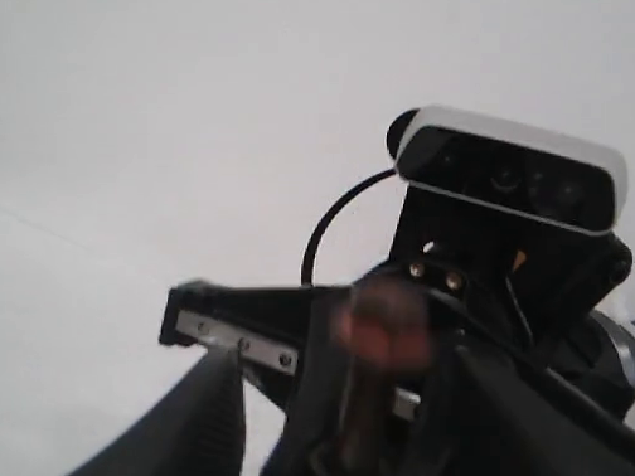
Give me the depth of the point at [44, 301]. (in inches)
26.3
Give me the depth of the point at [455, 189]. (in inches)
7.6
Give me the depth of the point at [200, 137]. (in inches)
26.7
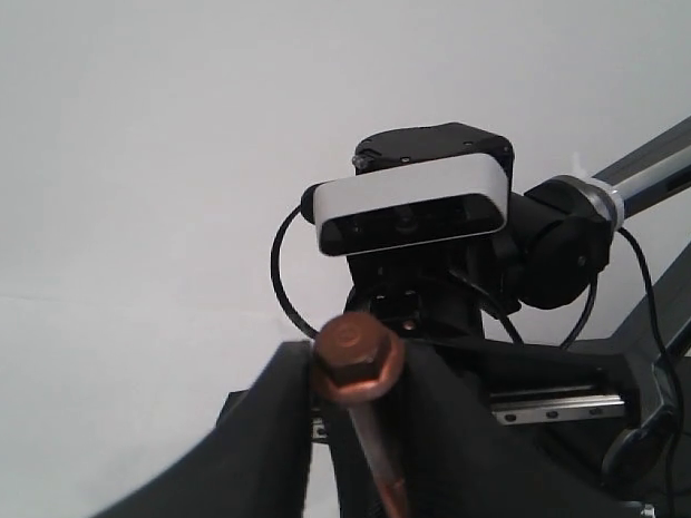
Give me the depth of the point at [144, 72]. (in inches)
23.4
Give me the depth of the point at [69, 492]. (in inches)
18.6
Give me the depth of the point at [398, 450]. (in inches)
4.4
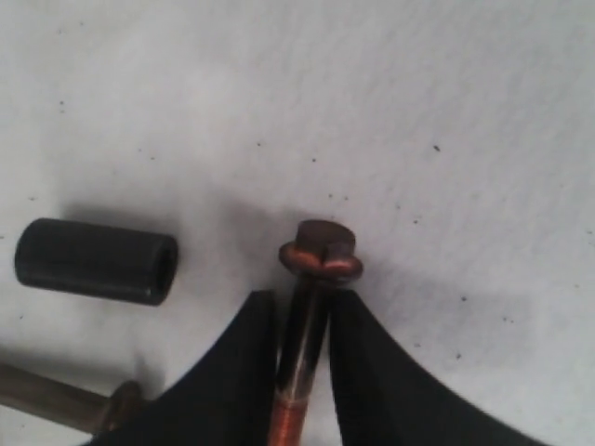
Give me the depth of the point at [535, 199]. (in inches)
4.5
Give me the depth of the point at [315, 321]. (in inches)
4.3
Give me the depth of the point at [28, 53]. (in inches)
4.5
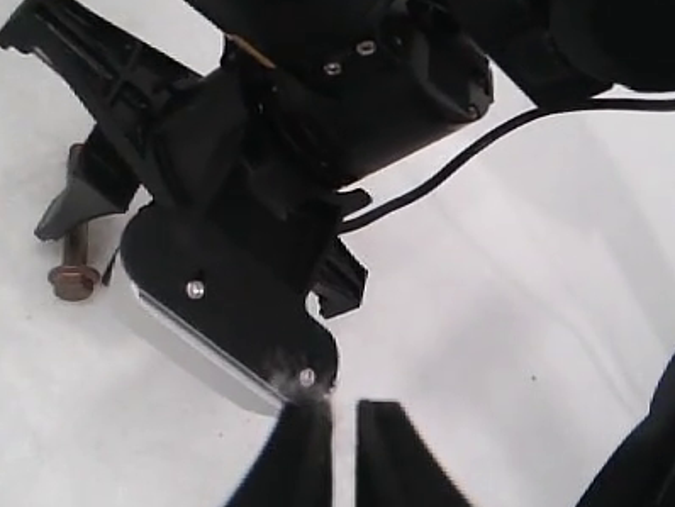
Give me the depth of the point at [214, 104]. (in inches)
9.4
Give me the depth of the point at [514, 278]. (in inches)
20.4
Give me the depth of the point at [657, 29]. (in inches)
7.4
